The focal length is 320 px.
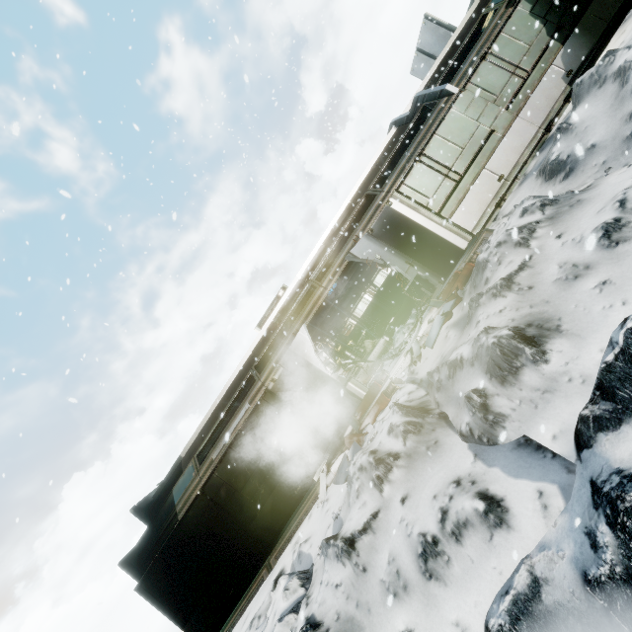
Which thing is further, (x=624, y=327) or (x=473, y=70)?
(x=473, y=70)

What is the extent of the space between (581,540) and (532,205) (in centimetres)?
554

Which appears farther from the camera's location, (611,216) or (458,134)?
(458,134)

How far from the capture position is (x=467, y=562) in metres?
3.49

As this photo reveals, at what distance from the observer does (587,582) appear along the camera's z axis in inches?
98.5

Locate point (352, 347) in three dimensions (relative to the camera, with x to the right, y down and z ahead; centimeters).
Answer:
(185, 159, 1620)

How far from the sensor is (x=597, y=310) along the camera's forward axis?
402cm

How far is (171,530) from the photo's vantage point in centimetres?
984

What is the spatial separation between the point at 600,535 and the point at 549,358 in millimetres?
2151

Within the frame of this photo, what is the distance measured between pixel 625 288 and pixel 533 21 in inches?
407

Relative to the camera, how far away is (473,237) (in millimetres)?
9180

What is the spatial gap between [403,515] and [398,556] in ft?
1.57

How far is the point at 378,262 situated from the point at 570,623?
7.53 metres

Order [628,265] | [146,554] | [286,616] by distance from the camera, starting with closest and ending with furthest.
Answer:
[628,265] → [286,616] → [146,554]

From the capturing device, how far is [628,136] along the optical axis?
18.1 feet

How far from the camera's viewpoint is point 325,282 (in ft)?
33.0

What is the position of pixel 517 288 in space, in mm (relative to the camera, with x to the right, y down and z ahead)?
(3298, -443, 5160)

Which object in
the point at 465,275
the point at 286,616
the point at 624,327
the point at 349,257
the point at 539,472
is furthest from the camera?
the point at 349,257

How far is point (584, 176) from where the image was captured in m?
6.27

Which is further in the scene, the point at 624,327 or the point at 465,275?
the point at 465,275

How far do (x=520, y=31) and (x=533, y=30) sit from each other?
360 mm

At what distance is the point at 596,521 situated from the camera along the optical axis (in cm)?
259

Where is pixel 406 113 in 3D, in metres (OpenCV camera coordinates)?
(3.40, -7.63, 11.88)
